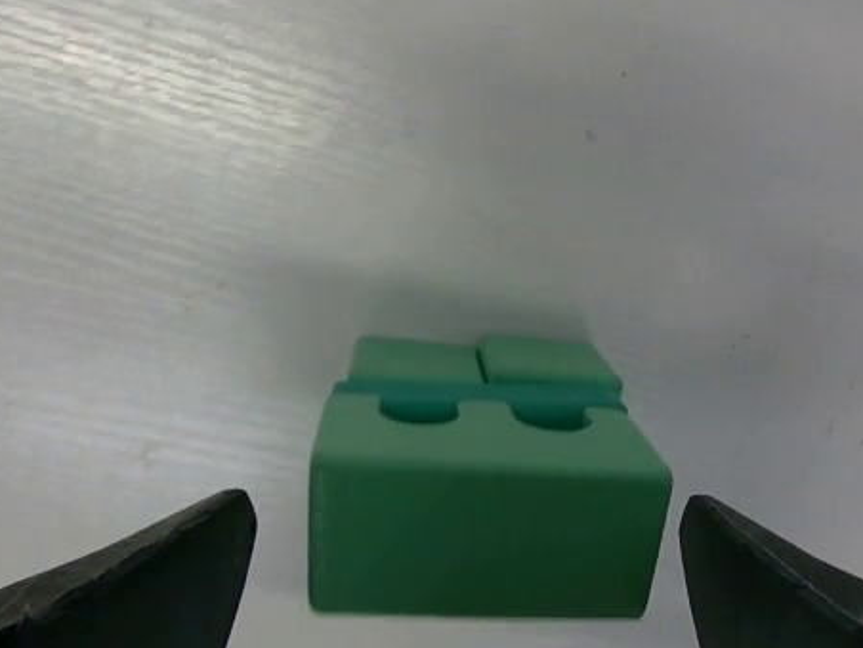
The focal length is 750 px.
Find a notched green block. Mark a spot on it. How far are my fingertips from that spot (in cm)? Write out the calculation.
Where the fingertips would meet: pixel (462, 511), depth ≈ 14.9 cm
Notched green block: pixel (451, 507), depth ≈ 12.0 cm
Ahead = object depth - fingertip depth = 12.0 - 14.9 = -2.9 cm
Right of the fingertips ≈ -0.1 cm
Down from the fingertips ≈ -0.4 cm
Total distance = √(ahead² + right² + down²) = √((-2.9)² + (-0.1)² + (-0.4)²) = 2.9 cm
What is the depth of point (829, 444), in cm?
21.0
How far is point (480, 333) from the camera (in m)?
0.188
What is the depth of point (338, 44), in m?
0.161
